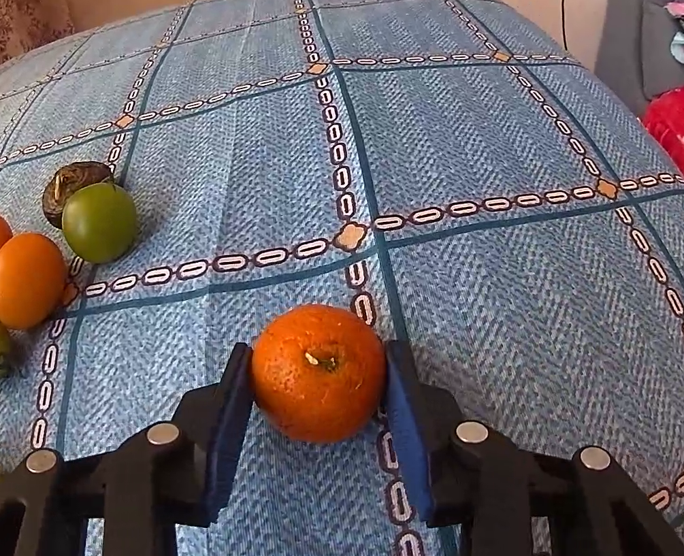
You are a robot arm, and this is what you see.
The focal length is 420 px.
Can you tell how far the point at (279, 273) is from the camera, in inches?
around 6.2 inches
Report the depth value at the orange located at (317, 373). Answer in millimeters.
around 104 millimeters
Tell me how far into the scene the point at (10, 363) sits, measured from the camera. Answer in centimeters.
around 13.3 centimeters
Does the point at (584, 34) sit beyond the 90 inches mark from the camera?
no
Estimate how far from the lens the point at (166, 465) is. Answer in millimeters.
around 71 millimeters
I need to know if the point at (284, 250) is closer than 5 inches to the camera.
no
